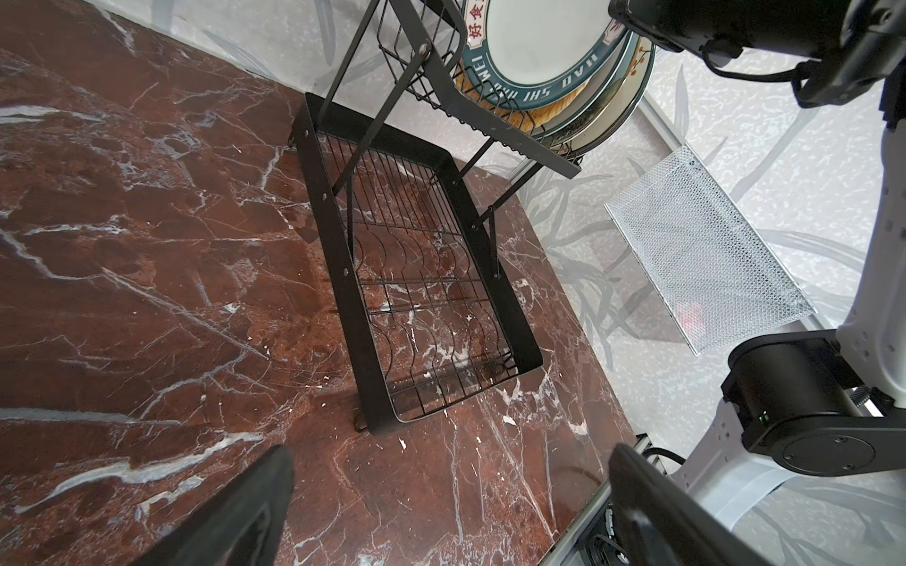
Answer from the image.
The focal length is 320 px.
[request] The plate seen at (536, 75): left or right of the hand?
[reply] Right
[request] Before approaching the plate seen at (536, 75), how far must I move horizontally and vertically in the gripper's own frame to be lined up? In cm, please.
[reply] Right 9.8 cm, then up 12.1 cm
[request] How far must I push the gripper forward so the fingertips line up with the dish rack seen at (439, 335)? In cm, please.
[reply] Approx. 32.0 cm
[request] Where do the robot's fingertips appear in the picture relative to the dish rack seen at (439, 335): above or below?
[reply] Below
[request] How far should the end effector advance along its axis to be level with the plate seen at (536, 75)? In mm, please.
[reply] Approx. 360 mm
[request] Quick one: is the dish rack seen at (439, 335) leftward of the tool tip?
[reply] Yes
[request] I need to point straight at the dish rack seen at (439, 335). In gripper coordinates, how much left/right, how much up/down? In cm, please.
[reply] Left 1.7 cm, then down 18.8 cm
